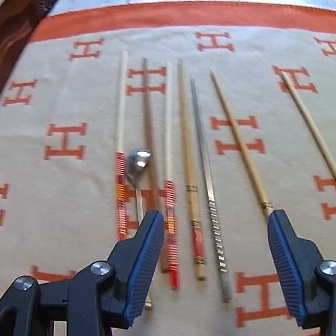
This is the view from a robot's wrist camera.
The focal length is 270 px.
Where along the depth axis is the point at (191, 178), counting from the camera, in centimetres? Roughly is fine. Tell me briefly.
23 centimetres, roughly.

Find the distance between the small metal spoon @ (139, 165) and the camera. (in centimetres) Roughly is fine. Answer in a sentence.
It's 24 centimetres away.

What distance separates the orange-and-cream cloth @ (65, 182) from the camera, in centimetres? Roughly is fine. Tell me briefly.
About 25 centimetres from the camera.

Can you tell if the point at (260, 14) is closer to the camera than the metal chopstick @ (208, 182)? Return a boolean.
False

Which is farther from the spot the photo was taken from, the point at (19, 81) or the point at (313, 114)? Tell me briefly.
Probably the point at (19, 81).

